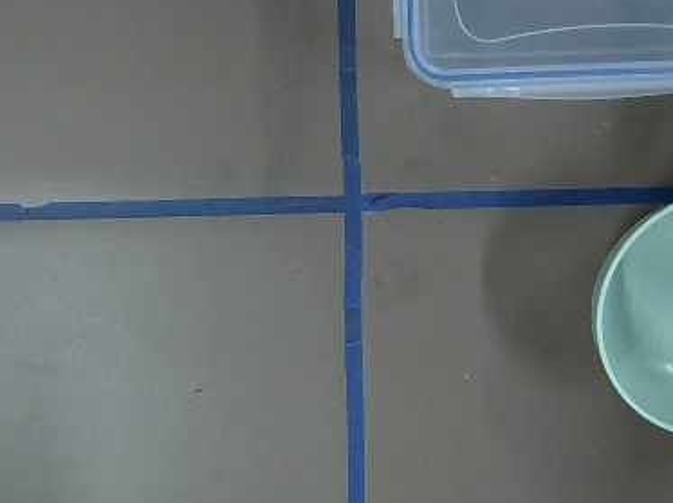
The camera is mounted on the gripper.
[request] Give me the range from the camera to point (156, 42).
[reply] 469 millimetres
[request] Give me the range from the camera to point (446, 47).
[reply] 404 millimetres
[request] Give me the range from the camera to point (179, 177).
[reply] 479 millimetres
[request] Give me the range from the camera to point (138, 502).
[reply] 505 millimetres
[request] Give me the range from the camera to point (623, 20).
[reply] 428 millimetres
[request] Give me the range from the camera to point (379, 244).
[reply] 490 millimetres
